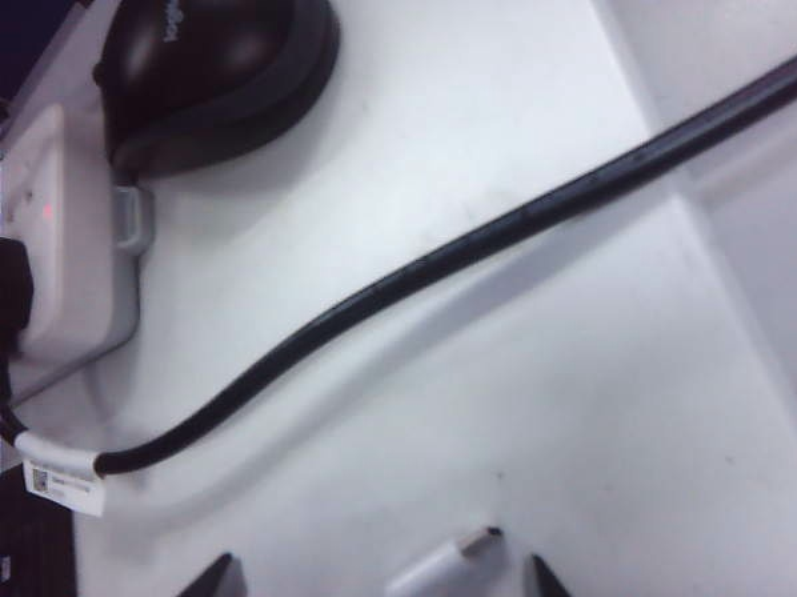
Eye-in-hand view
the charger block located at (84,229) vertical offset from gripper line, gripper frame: Up by 0.5 cm.
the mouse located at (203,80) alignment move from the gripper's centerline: Left by 5.6 cm / up by 5.6 cm.
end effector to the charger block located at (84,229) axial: 13.5 cm.
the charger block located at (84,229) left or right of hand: Left.
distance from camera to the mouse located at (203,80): 16.6 cm.
